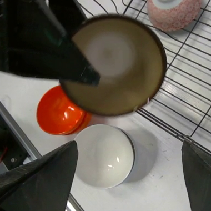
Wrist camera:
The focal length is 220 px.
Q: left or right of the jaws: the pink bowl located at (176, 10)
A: Right, I think.
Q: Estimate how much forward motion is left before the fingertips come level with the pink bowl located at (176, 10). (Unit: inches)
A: 13.7 inches or so.
